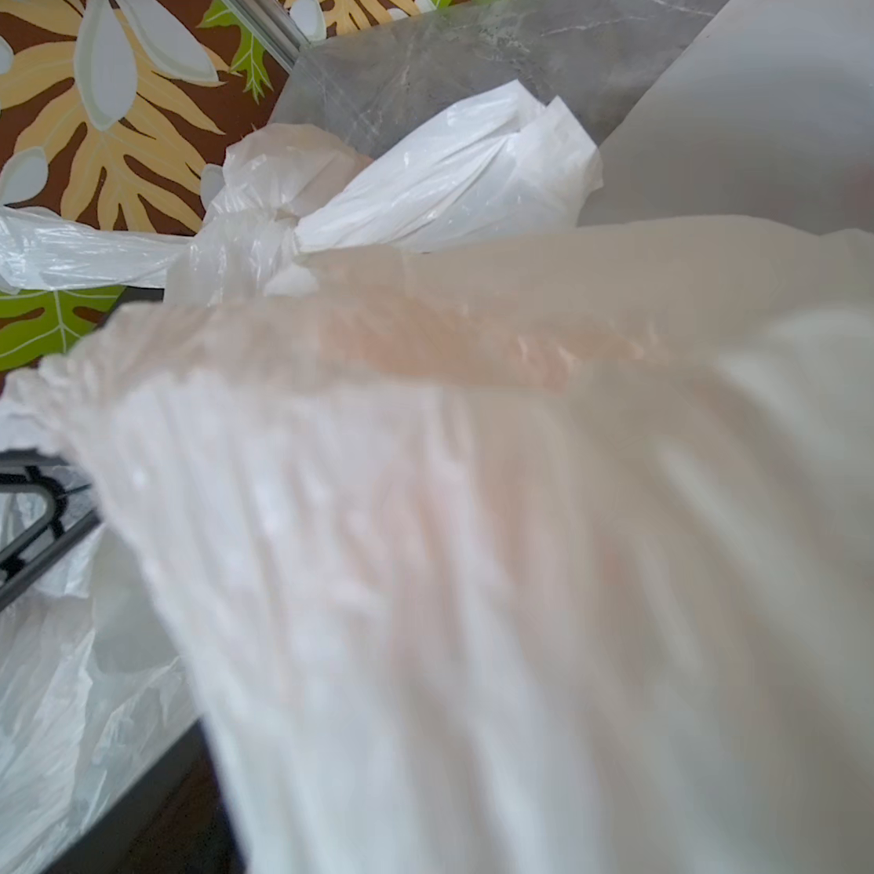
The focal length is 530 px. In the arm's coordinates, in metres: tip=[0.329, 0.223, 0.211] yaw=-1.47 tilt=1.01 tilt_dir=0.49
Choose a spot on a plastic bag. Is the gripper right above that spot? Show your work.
Plastic bag: at (41, 744)
Going straight down, the gripper lands at: (674, 684)
Gap right in the image ≈ -0.126 m
Gap up in the image ≈ -0.013 m
Image right, in the arm's axes = (cos(yaw), sin(yaw)) = (cos(-1.47), sin(-1.47)) = (0.101, -0.995)
Image up, in the arm's axes = (-sin(yaw), cos(yaw)) = (0.995, 0.101)
Move = gap right × image right + gap up × image up = -0.126 × (0.101, -0.995) + (-0.013) × (0.995, 0.101) = (-0.026, 0.124) m
Target = tip + move = (0.329, 0.223) + (-0.026, 0.124) = (0.303, 0.347) m
Distance to move = √((-0.026)² + 0.124²) = 0.127 m
Lined up (within 0.02 m)? 0.127 ≥ 0.02, so no
